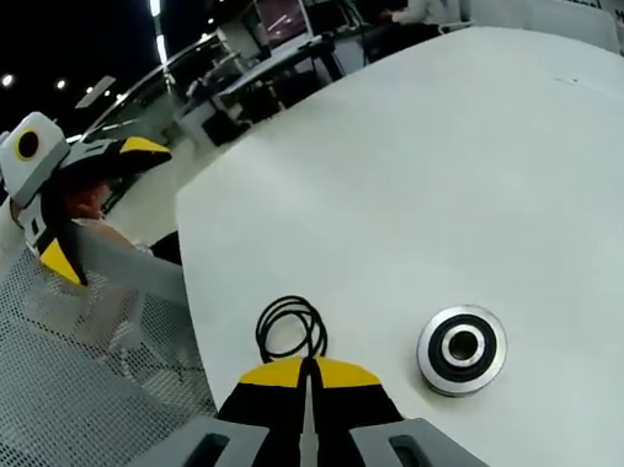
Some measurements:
Q: How far does point (529,247) lie from the point of view of this shot?
[1] 2.9 inches
[2] 1.2 inches
[3] 1.9 inches
[4] 4.6 inches
A: [4] 4.6 inches
Q: So how far away from us is point (387,224) in this picture?
[1] 1.7 inches
[2] 15.0 inches
[3] 3.5 inches
[4] 7.2 inches
A: [4] 7.2 inches
Q: How far off is point (360,138) from whoever took this picture?
[1] 40.9 inches
[2] 11.3 inches
[3] 77.8 inches
[4] 21.5 inches
A: [2] 11.3 inches
